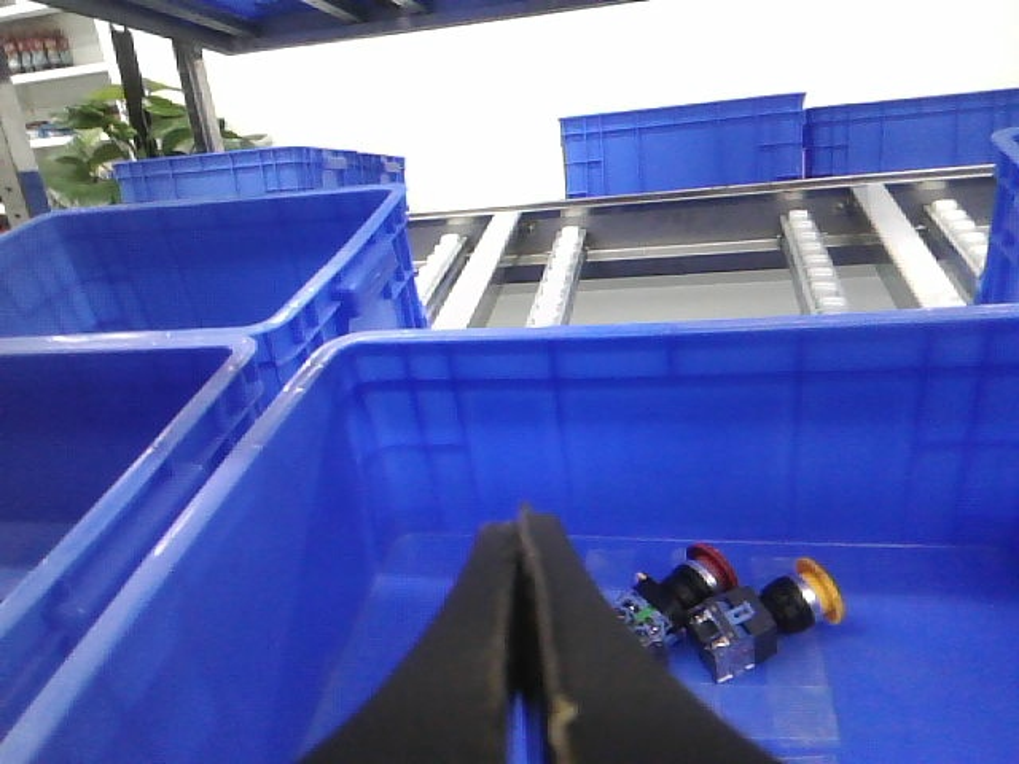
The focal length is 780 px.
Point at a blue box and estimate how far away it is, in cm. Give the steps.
Position in the image: (749, 139)
Opposite edges: (565, 157), (801, 135)
Size in pixels = sqrt((801 - 565)^2 + (157 - 135)^2) = 237 px
Actual size ≈ 41.4 cm
Distance = focal length * actual size / size in pixels = 780 * 41.4 / 237 = 136.3 cm
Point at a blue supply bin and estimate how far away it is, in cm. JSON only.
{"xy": [851, 441], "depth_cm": 46.2}
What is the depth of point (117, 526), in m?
0.367
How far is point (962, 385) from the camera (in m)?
0.434
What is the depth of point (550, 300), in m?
0.923
